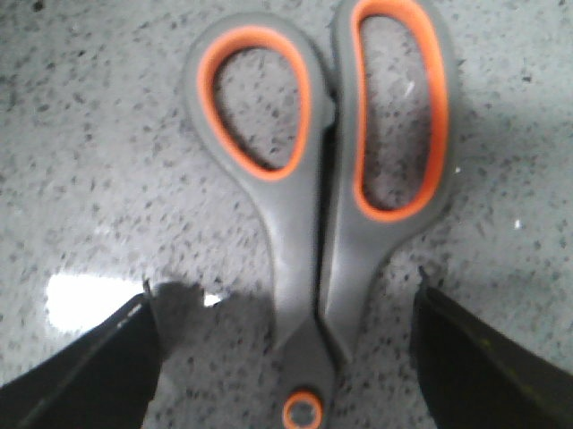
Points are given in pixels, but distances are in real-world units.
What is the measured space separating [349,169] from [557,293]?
0.238ft

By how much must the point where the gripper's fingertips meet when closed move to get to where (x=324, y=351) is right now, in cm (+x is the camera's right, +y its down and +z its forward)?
(0.9, 0.8, 0.1)

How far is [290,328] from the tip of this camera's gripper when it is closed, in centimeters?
0.2

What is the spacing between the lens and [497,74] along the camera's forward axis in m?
0.134

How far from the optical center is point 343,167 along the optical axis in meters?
0.120

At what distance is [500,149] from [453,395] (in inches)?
3.00

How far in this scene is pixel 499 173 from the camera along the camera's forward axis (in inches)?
5.19

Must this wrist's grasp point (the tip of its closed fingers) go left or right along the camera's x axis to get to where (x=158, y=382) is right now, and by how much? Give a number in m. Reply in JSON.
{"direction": "left", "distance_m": 0.031}

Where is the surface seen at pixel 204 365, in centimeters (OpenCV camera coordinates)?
(-2.4, 4.6, 12.5)

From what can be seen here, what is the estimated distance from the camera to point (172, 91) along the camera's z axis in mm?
130

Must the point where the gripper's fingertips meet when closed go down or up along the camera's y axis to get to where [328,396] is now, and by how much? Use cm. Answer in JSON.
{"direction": "down", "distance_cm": 2.0}

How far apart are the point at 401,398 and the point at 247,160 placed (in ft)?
0.265

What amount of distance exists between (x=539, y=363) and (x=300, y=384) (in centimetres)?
6.3

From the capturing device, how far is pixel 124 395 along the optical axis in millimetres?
90

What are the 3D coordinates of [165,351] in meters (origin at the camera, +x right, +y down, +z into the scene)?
(-0.030, 0.035, 0.106)

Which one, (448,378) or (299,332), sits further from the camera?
(299,332)

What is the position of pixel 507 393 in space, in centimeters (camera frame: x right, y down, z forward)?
(3.3, 2.9, 6.7)

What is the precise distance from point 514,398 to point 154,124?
0.110 m

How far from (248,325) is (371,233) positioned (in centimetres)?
4.4

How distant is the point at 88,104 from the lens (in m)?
0.129

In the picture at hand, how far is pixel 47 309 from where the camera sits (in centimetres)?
12.5

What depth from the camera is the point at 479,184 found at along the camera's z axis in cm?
13.1

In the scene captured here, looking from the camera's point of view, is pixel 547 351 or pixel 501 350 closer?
pixel 501 350

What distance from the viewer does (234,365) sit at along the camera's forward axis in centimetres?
12.5
